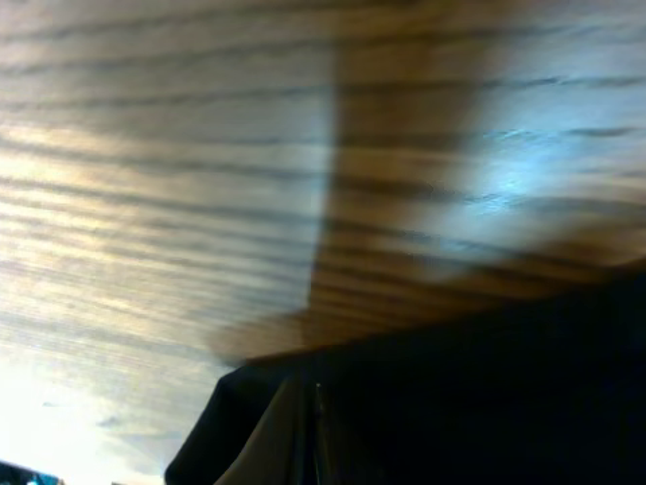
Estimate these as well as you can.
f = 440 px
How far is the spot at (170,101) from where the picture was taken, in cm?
6.3 cm

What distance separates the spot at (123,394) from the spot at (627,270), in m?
0.179 m

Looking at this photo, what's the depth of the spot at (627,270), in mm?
67 mm

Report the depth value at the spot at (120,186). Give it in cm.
8.0 cm

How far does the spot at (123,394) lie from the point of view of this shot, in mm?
176 mm

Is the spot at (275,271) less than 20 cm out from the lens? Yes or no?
yes

